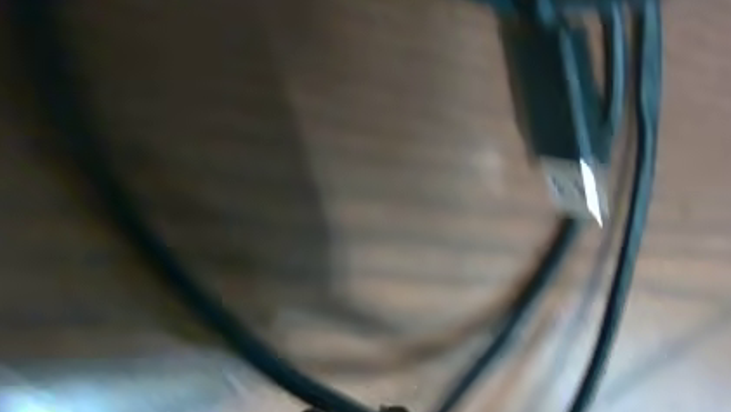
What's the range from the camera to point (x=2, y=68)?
3.0 inches
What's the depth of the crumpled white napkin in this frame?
I can't spot any crumpled white napkin.
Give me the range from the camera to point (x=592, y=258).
6.5 inches
